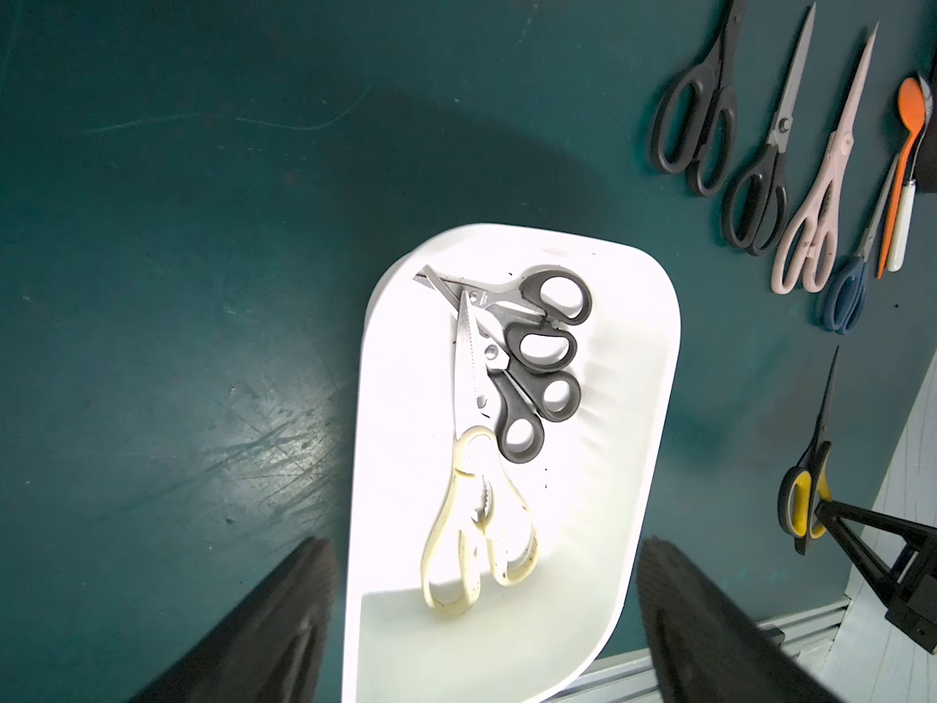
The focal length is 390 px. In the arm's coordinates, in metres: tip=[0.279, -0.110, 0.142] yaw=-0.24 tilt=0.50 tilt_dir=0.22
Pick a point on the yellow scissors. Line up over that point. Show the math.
Yellow scissors: pixel (804, 489)
Where the gripper would land: (381, 386)
Error right in the image ~ 0.353 m
Error up in the image ~ -0.134 m
Image right, in the arm's axes = (cos(yaw), sin(yaw)) = (cos(-0.24), sin(-0.24)) = (0.971, -0.238)
Image up, in the arm's axes = (-sin(yaw), cos(yaw)) = (0.238, 0.971)
Move = error right * image right + error up * image up = 0.353 * (0.971, -0.238) + (-0.134) * (0.238, 0.971) = (0.311, -0.214) m
Target = tip + move = (0.279, -0.110) + (0.311, -0.214) = (0.590, -0.324) m
Length of the move = sqrt(0.311**2 + (-0.214)**2) = 0.378 m
Lined up to begin with (within 0.02 m)? 0.378 >= 0.02, so no
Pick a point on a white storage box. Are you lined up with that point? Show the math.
White storage box: pixel (503, 652)
Where the gripper would land: (381, 386)
Error right in the image ~ 0.059 m
Error up in the image ~ -0.169 m
Image right, in the arm's axes = (cos(yaw), sin(yaw)) = (cos(-0.24), sin(-0.24)) = (0.971, -0.238)
Image up, in the arm's axes = (-sin(yaw), cos(yaw)) = (0.238, 0.971)
Move = error right * image right + error up * image up = 0.059 * (0.971, -0.238) + (-0.169) * (0.238, 0.971) = (0.017, -0.178) m
Target = tip + move = (0.279, -0.110) + (0.017, -0.178) = (0.296, -0.288) m
Length of the move = sqrt(0.017**2 + (-0.178)**2) = 0.179 m
Lined up (within 0.02 m)? 0.179 >= 0.02, so no
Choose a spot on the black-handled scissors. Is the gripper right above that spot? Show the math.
Black-handled scissors: pixel (710, 77)
Where the gripper would land: (381, 386)
Error right in the image ~ 0.212 m
Error up in the image ~ 0.162 m
Image right, in the arm's axes = (cos(yaw), sin(yaw)) = (cos(-0.24), sin(-0.24)) = (0.971, -0.238)
Image up, in the arm's axes = (-sin(yaw), cos(yaw)) = (0.238, 0.971)
Move = error right * image right + error up * image up = 0.212 * (0.971, -0.238) + 0.162 * (0.238, 0.971) = (0.244, 0.107) m
Target = tip + move = (0.279, -0.110) + (0.244, 0.107) = (0.523, -0.003) m
Length of the move = sqrt(0.244**2 + 0.107**2) = 0.266 m
Lined up (within 0.02 m)? 0.266 >= 0.02, so no
